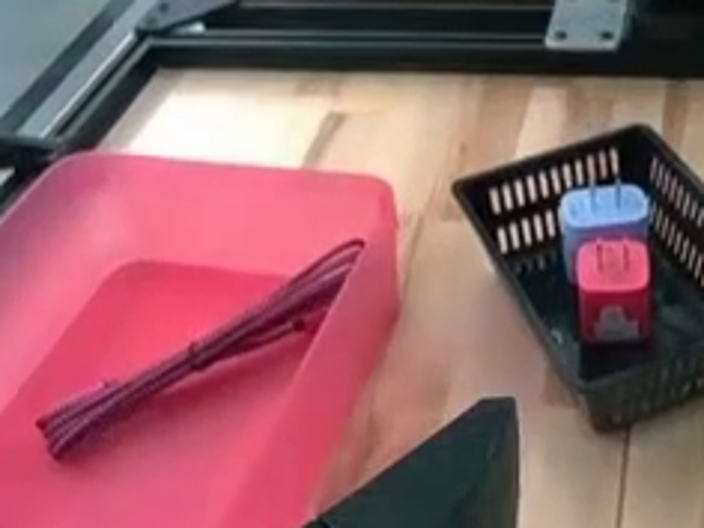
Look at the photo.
Determine whether the surface at (520, 389) is located at a distance greater than 580 mm from the camera. Yes or no?

no

Now find how far the surface at (61, 13) is from the surface at (290, 79). Measure in millimetres. Leave out the unit.

2212

Depth to the surface at (61, 13), please. Measure in millimetres. Leave out the unit.

2739

Range to the surface at (183, 249) (millimetres)? Leave out the unit.

565

The surface at (183, 249) from the surface at (255, 204), distance (millimetres)? Leave out the unit.

63

Which of the two, the surface at (290, 79) or the surface at (255, 204), is further from the camera?

surface at (290, 79)

I need to know: is the surface at (419, 281) over 1000 mm from the camera? Yes or no?

no

